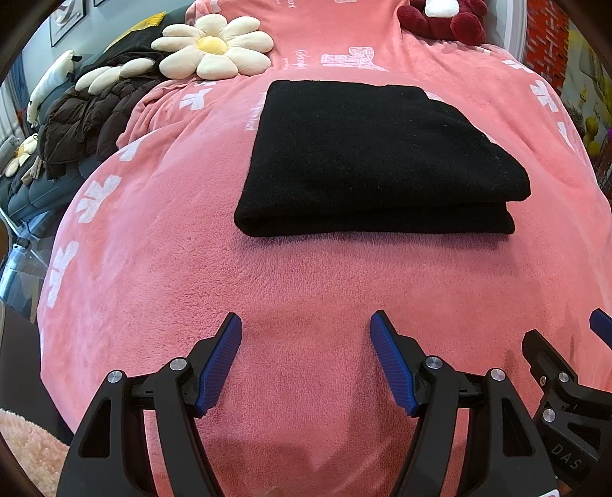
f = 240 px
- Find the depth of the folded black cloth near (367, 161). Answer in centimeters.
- 12.6 cm from the camera.
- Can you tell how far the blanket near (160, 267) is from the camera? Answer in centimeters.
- 15.4 cm, roughly.
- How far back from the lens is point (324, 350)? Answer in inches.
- Roughly 4.5 in from the viewpoint.
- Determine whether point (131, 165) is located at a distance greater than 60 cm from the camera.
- nope
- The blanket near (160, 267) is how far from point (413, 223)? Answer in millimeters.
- Estimated: 181 mm.
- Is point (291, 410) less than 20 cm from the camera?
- yep
